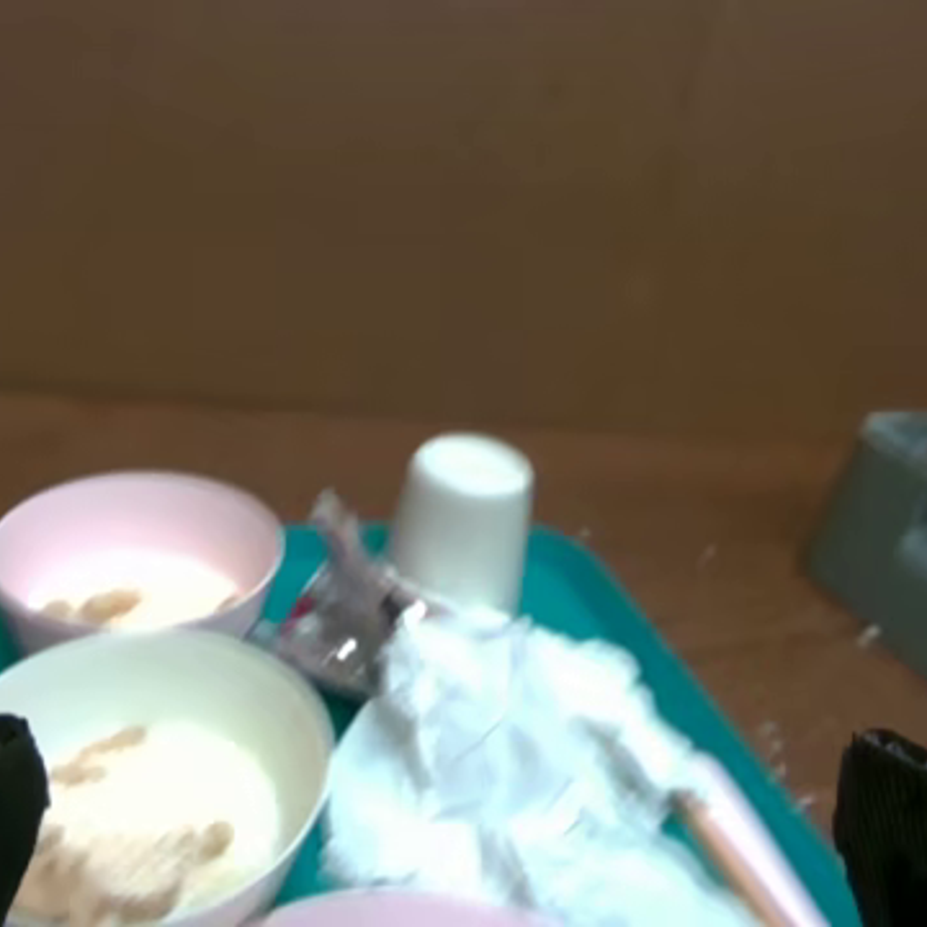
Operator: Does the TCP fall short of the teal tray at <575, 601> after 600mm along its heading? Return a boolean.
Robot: False
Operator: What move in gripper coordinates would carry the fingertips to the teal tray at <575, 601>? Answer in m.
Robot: Right: 0.071m, down: 0.191m, forward: 0.302m
